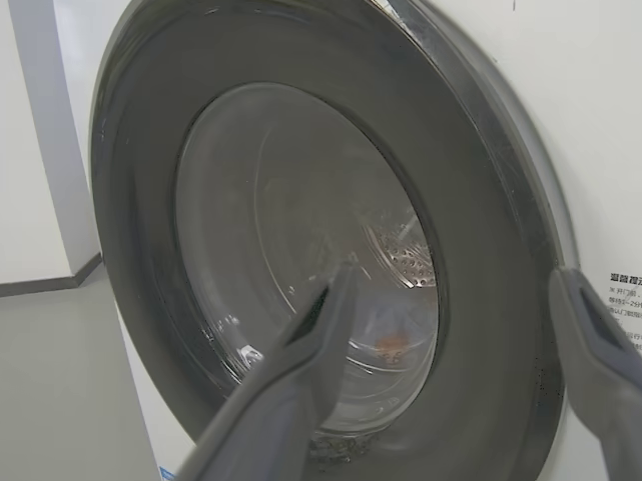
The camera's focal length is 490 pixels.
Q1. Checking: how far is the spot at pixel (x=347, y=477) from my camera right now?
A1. 38.9cm

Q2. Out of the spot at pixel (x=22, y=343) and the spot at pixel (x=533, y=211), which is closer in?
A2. the spot at pixel (x=533, y=211)

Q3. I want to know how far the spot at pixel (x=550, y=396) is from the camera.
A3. 25.3cm

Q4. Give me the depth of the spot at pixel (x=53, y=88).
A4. 163.7cm

